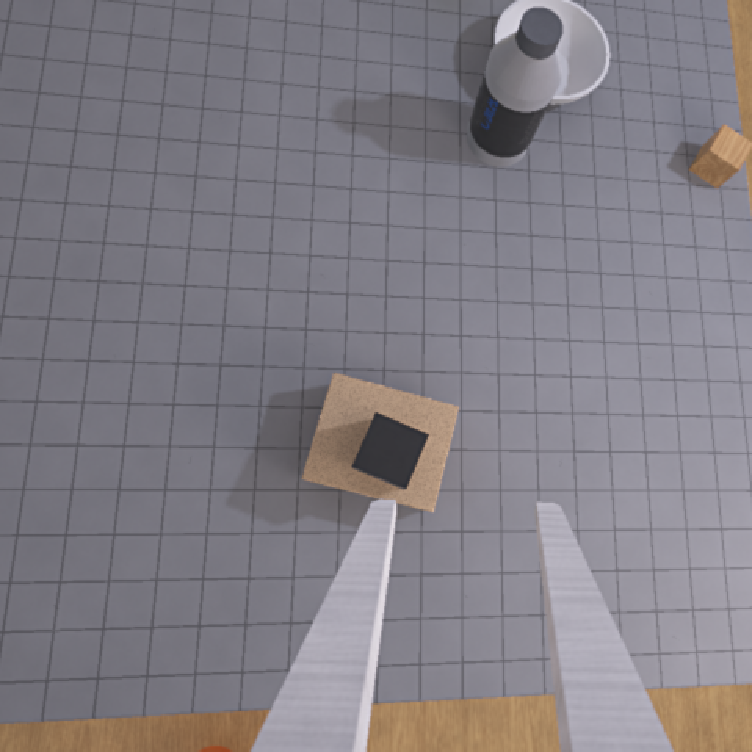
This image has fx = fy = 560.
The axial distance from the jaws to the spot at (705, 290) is 37.0 cm.
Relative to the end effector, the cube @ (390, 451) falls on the left.
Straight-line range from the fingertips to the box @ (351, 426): 25.7 cm.
